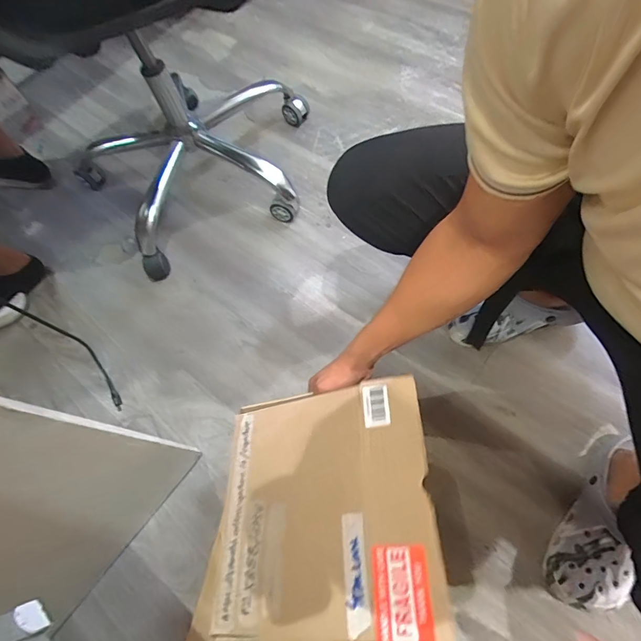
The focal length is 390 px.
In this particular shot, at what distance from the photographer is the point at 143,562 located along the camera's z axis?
25.34 inches

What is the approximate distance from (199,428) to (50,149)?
81.7 centimetres

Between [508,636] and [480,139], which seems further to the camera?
[508,636]

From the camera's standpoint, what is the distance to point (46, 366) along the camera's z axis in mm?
762

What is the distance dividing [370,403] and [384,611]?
202 millimetres

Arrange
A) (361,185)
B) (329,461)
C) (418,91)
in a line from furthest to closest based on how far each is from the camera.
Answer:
(418,91)
(361,185)
(329,461)

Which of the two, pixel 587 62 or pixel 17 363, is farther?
pixel 17 363

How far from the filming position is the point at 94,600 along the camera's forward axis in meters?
0.633

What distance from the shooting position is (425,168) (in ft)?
1.583

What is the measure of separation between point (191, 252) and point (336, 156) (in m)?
0.431

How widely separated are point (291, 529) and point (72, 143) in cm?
107.8

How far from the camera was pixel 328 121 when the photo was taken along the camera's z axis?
103.2 cm

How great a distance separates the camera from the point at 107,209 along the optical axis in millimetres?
895

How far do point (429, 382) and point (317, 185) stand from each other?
53.6 cm

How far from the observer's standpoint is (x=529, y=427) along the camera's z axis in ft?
2.277

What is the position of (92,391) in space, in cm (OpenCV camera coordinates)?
(-44.5, 13.7, 75.6)

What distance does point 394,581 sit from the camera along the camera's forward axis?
363 millimetres

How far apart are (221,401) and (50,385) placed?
0.337 metres

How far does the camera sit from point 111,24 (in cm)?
48.4

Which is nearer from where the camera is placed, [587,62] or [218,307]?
[587,62]

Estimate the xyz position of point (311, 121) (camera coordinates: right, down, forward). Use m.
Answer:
(-0.023, -0.522, 1.019)

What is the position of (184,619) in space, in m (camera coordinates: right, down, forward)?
(-0.209, 0.460, 0.597)

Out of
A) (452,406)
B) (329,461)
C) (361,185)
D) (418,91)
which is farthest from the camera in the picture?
(418,91)
